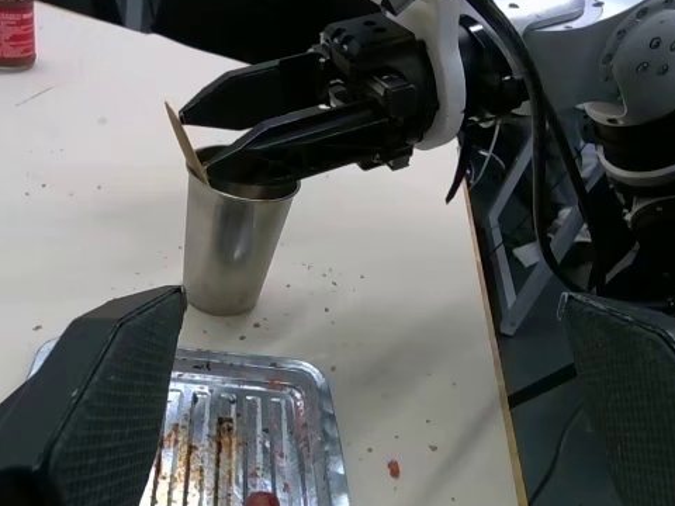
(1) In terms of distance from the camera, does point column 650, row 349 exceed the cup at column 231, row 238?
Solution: No.
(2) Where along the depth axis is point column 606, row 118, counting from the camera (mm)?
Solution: 301 millimetres.
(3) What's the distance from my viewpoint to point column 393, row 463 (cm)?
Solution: 27 centimetres.
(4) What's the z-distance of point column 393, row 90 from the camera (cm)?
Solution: 23 centimetres.
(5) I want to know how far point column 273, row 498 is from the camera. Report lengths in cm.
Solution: 22 centimetres.
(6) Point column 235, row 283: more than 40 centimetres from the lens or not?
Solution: No.
